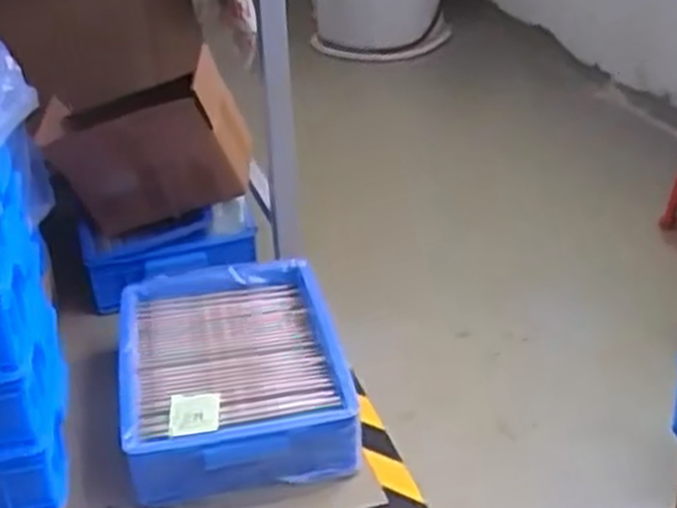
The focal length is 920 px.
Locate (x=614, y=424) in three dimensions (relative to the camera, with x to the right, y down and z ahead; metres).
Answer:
(0.390, 0.242, 1.315)

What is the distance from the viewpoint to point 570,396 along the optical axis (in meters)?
1.40

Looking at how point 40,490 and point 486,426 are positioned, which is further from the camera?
point 486,426

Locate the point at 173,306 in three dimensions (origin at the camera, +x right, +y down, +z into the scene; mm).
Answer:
(-280, 89, 1544)

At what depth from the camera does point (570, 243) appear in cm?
201.6

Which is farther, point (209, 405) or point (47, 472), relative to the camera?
point (209, 405)

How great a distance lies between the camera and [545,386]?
56.55 inches

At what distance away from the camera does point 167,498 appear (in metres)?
1.23

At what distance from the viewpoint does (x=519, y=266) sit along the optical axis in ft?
6.66

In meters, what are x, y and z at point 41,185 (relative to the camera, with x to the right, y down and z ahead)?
(-0.468, -0.108, 1.431)

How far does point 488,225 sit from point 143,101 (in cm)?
93.4

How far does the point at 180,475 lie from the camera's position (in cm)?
119.3

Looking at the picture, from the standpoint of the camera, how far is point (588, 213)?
208.3 centimetres

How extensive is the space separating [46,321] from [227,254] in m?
0.51

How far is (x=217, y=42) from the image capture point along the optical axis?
1.93m

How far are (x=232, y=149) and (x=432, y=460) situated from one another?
2.447 feet

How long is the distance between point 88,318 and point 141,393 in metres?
0.35

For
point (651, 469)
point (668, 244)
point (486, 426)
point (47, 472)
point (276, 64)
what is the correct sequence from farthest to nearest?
point (668, 244) → point (276, 64) → point (486, 426) → point (651, 469) → point (47, 472)

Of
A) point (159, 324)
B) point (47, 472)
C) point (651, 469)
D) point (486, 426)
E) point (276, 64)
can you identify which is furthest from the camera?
point (276, 64)

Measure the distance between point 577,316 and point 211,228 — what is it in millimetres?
769

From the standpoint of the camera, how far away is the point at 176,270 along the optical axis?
1635mm

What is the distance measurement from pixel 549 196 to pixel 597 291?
385 millimetres
